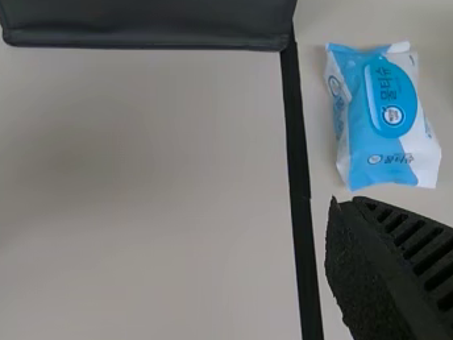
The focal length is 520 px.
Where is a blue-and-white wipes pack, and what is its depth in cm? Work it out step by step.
Pixel: (389, 144)
Edges: (373, 50), (392, 183)
Span in pixels = √((392 − 373)² + (183 − 50)²) = 134 px
Physical span ≈ 12.5 cm
Depth = focal length × physical span ÷ span in pixels = 520 × 12.5 ÷ 134 = 48.5 cm
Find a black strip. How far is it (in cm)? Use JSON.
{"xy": [293, 95], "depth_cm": 51.6}
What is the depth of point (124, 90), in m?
0.514
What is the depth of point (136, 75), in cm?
52.2
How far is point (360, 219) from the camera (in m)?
0.104
